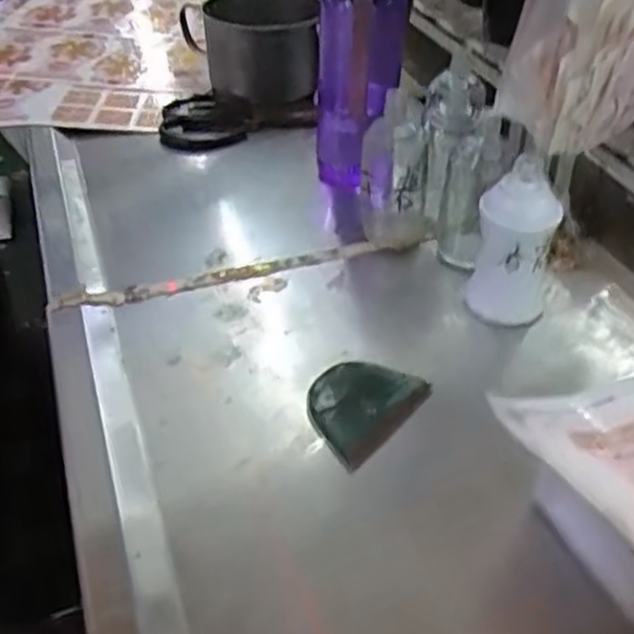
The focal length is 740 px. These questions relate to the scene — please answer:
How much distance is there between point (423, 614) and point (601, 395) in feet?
0.508

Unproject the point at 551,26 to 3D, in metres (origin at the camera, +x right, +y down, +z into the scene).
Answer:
(0.136, -0.169, 0.422)

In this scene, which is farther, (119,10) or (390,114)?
(119,10)

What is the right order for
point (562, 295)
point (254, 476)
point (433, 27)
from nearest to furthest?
point (254, 476) < point (562, 295) < point (433, 27)

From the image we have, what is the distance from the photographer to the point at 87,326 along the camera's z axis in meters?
0.517

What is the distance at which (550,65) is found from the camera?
0.442m

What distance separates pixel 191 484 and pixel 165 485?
0.59 inches

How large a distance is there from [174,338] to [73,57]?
444 mm

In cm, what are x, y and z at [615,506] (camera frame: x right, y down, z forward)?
(13.6, 8.6, 33.5)

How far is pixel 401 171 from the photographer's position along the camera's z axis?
56.2 cm

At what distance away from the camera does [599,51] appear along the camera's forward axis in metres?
0.427

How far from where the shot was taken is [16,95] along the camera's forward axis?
0.769 metres

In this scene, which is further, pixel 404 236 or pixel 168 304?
pixel 404 236

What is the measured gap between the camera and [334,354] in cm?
50.1

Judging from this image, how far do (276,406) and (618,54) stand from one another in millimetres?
297

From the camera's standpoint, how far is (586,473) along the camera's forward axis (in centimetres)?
34.9

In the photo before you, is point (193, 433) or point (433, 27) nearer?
point (193, 433)

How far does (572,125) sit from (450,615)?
302mm

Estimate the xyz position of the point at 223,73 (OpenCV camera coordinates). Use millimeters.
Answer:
(-100, -260, 786)

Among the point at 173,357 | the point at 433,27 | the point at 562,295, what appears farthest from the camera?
the point at 433,27

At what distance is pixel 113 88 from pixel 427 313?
0.423 m

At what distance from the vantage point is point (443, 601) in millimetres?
413

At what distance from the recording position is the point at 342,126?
66.2cm
